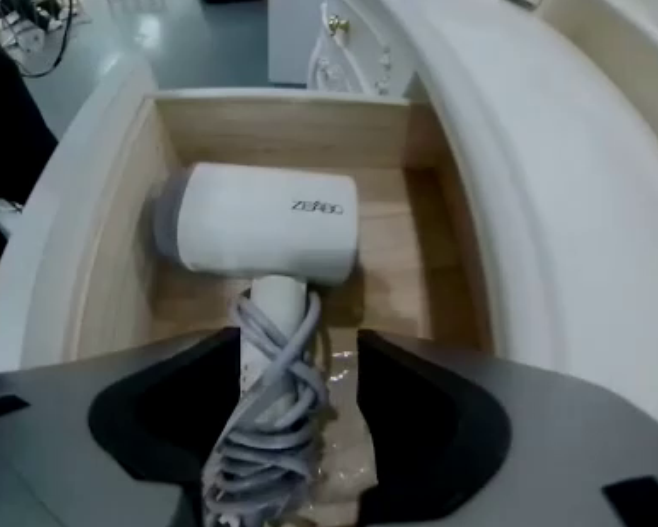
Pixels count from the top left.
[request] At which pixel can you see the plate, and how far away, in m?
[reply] not in frame
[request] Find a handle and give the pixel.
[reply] column 271, row 307
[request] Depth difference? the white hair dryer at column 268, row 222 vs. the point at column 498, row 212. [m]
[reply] 0.055
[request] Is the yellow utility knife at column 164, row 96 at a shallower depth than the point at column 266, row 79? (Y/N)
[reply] not in this picture
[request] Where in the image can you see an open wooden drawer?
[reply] column 115, row 225
